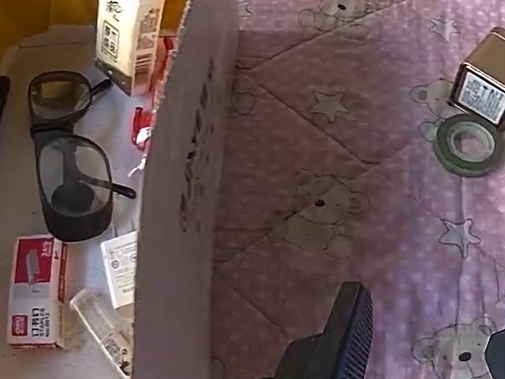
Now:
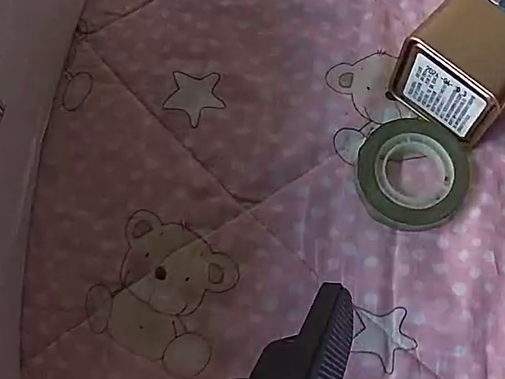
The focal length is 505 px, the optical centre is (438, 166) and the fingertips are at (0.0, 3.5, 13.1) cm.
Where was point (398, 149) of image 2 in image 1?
[458, 132]
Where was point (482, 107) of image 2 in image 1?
out of view
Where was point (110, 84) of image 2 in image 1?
[268, 100]
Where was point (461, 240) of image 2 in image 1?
[501, 182]
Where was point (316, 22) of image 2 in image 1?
[399, 62]
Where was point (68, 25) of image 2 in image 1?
[232, 63]
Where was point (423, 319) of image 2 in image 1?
[483, 226]
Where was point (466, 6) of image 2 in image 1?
[492, 45]
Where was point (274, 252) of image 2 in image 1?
[390, 189]
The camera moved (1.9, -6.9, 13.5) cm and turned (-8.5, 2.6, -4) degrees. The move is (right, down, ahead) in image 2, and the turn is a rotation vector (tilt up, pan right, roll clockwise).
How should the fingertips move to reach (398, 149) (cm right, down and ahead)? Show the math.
Same point in image 1: (458, 132)
Lens distortion: small
Without the rotation = (458, 132) rotated by (8.5, -2.6, 4) degrees = (440, 56)
Disparity in y = 56 - 149 = -93 px
Pixels from centre = 56 - 166 = -110 px
Depth = (focal length * move down - pixels from centre * move ahead) / disparity = (505 * (-6.9) - (-110) * 13.5) / (-93) = (-3484.5 - (-1485)) / (-93) = -1999.5 / (-93) = 21.5 cm
Right of the camera = (x - centre x) * depth / focal length = (398 - 438) * 21.5 / 505 = -1.7 cm
Down from the camera = (y - centre y) * depth / focal length = (149 - 166) * 21.5 / 505 = -0.7 cm
From the fingertips = (right, down, depth) - fingertips = (-1.7, -0.7, 21.5) - (0.0, 3.5, 13.1) = (-1.7, -4.2, 8.4) cm
Would closing now pinch that exact spot? no
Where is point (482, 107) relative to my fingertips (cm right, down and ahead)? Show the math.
Same point in image 1: out of view, so can't triangulate
Depth by eye ~ 20.0 cm
Right of the camera = (x - centre x) * depth / focal length = (482 - 438) * 20.0 / 505 = 1.7 cm
Down from the camera = (y - centre y) * depth / focal length = (107 - 166) * 20.0 / 505 = -2.3 cm
From the fingertips = (right, down, depth) - fingertips = (1.7, -2.3, 20.0) - (0.0, 3.5, 13.1) = (1.7, -5.8, 6.9) cm
Would closing now pinch that exact spot? no
